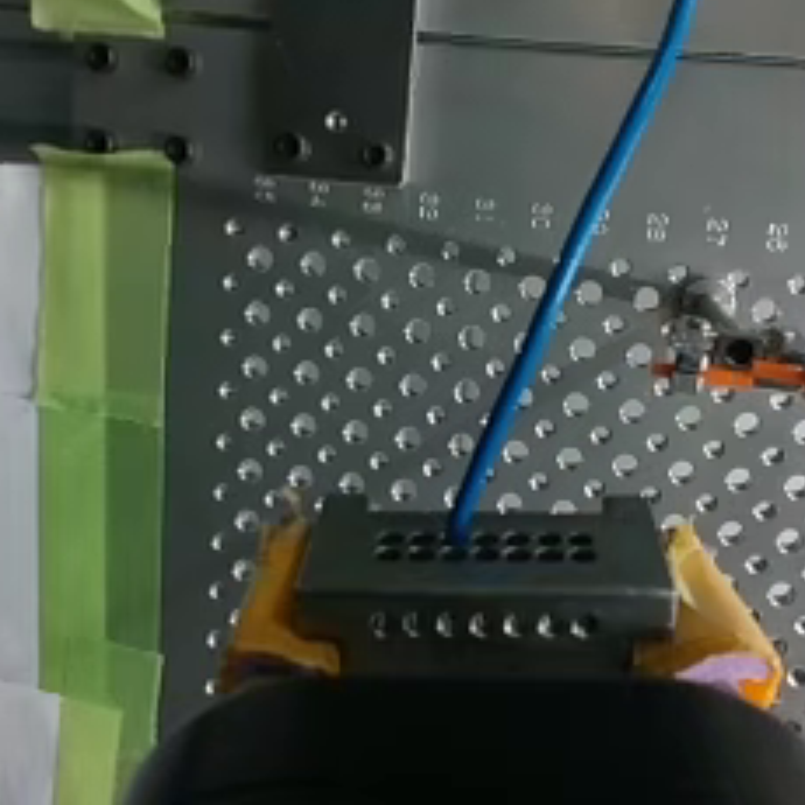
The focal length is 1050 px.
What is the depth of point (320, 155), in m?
0.368
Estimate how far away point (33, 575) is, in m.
0.421
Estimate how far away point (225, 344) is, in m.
0.391
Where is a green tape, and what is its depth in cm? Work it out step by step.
Position in the image: (71, 8)
Opposite edges: (33, 1), (159, 1)
Size in the image = 159 - 33 = 126 px
Physical size ≈ 4.7 cm
Depth = focal length × physical size / size in the image = 1050 × 4.7 / 126 = 39.2 cm
